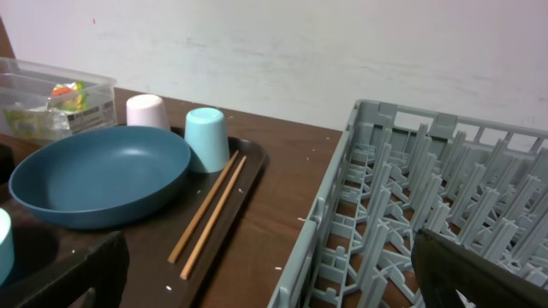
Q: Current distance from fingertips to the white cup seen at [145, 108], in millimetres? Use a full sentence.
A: The gap from the gripper tips to the white cup seen at [145, 108] is around 411 mm.
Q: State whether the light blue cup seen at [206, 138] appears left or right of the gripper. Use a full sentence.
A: With the gripper as reference, the light blue cup seen at [206, 138] sits to the left.
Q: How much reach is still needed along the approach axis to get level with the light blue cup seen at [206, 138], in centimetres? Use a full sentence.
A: The light blue cup seen at [206, 138] lies ahead of the gripper tips, along the gripper axis, by 30.7 cm.
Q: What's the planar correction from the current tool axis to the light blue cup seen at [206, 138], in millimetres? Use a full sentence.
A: In gripper coordinates, pointing the fingers straight at the light blue cup seen at [206, 138] calls for a shift of 97 mm left and 78 mm down.
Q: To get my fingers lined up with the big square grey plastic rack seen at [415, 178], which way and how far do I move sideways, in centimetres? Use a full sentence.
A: Lining my fingers up with the big square grey plastic rack seen at [415, 178] takes a sideways move of 20.7 cm right.
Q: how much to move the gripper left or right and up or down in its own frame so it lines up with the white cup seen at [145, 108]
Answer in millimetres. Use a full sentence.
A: Aligning the claw with the white cup seen at [145, 108] in the gripper's frame takes 202 mm left and 47 mm down.
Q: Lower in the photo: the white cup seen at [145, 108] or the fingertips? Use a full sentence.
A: In the photo, the fingertips appear lower than the white cup seen at [145, 108].
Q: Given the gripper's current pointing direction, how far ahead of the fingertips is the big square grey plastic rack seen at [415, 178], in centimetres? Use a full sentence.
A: To be level with the big square grey plastic rack seen at [415, 178], the gripper must still advance 27.9 cm.
